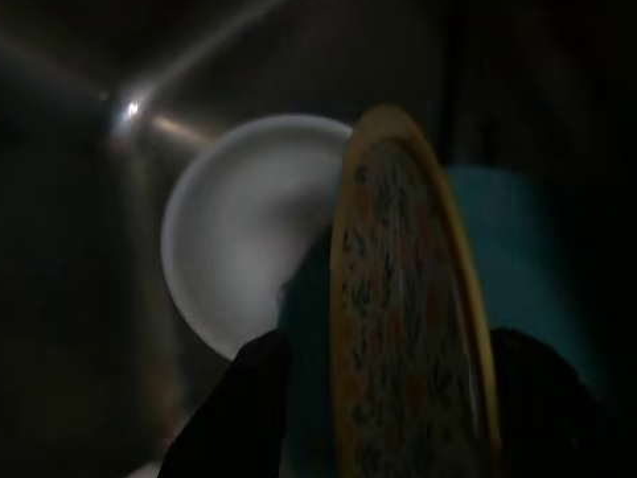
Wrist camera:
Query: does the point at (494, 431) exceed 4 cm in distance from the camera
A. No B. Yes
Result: B
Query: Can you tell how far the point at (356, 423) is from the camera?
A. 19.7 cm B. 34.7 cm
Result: A
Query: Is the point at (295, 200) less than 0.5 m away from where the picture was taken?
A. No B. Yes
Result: B
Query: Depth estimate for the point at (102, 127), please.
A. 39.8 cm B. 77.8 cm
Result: A
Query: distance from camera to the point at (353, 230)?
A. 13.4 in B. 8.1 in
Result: B
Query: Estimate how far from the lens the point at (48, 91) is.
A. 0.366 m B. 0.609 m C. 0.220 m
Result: A
